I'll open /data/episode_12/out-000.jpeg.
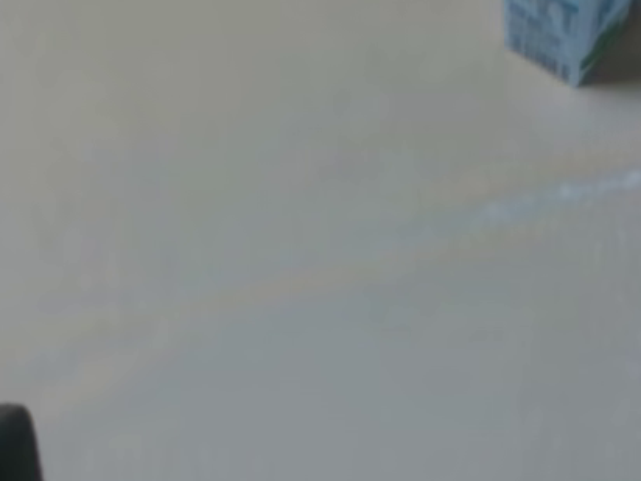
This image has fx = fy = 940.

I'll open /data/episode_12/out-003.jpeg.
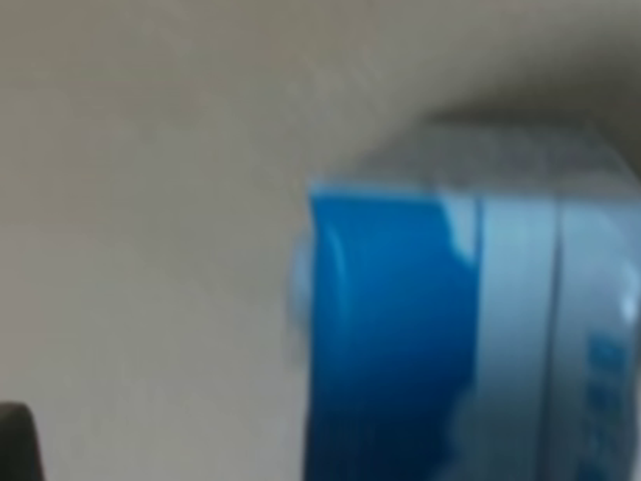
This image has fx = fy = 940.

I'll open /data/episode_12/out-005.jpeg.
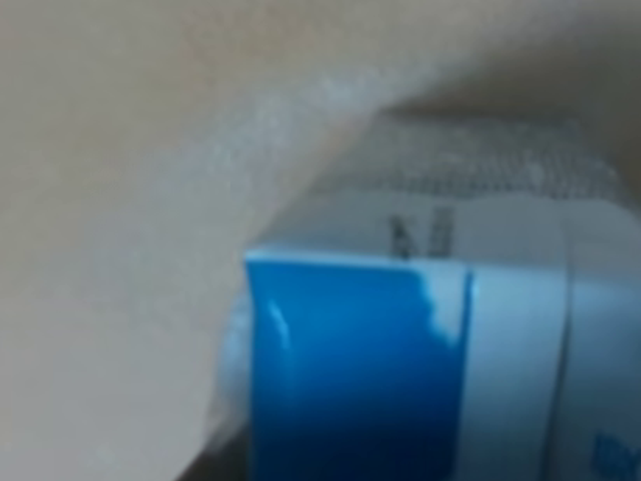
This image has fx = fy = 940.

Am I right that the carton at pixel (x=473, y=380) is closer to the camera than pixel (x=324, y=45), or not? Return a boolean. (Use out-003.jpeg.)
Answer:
true
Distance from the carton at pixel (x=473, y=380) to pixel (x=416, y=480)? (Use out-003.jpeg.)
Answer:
approx. 0.015 m
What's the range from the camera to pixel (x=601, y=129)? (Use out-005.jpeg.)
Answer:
approx. 0.178 m
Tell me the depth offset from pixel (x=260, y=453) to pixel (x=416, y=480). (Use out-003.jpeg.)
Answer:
approx. -0.115 m
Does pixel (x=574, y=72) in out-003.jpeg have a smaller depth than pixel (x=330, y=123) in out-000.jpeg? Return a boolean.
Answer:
true
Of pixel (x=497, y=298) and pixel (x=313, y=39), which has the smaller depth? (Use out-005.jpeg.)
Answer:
pixel (x=497, y=298)
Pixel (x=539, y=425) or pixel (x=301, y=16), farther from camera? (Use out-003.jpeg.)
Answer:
pixel (x=301, y=16)
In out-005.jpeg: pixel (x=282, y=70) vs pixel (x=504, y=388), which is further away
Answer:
pixel (x=282, y=70)
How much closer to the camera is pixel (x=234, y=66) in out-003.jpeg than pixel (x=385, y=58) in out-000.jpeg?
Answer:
0.224 m
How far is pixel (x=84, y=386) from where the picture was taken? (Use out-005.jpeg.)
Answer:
approx. 0.209 m
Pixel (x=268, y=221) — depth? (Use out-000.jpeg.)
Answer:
approx. 0.427 m
